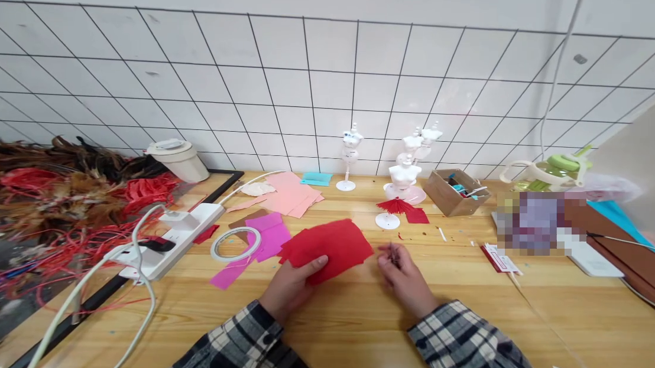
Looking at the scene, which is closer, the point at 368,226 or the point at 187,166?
the point at 368,226

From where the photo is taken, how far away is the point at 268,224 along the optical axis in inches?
18.68

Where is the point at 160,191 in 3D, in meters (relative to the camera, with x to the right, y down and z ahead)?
(-0.422, 0.027, 0.543)

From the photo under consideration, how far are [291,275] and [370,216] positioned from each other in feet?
0.876

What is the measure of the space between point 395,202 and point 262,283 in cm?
32.3

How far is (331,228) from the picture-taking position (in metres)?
0.332

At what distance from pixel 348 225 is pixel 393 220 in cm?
18.9

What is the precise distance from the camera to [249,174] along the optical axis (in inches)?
26.77

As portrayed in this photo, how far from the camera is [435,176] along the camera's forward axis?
496 millimetres

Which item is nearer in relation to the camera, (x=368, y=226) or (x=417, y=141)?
(x=417, y=141)

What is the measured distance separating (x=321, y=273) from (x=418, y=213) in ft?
1.050

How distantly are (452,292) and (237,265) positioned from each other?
0.417m

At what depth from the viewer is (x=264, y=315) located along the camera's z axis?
10.61 inches

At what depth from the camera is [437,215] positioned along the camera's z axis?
476 millimetres

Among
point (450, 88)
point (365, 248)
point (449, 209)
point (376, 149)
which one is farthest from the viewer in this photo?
point (376, 149)

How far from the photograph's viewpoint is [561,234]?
42.4 cm

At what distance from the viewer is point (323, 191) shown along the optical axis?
1.894 feet

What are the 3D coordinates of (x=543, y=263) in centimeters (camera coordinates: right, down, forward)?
(46.9, 22.9, 34.1)

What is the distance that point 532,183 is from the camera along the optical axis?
41.7 centimetres

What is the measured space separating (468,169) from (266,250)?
747mm

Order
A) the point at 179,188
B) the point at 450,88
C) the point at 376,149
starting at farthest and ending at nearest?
the point at 179,188 → the point at 376,149 → the point at 450,88

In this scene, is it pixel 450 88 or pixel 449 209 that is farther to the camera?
pixel 449 209

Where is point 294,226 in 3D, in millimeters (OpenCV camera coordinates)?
(-77, 138, 475)
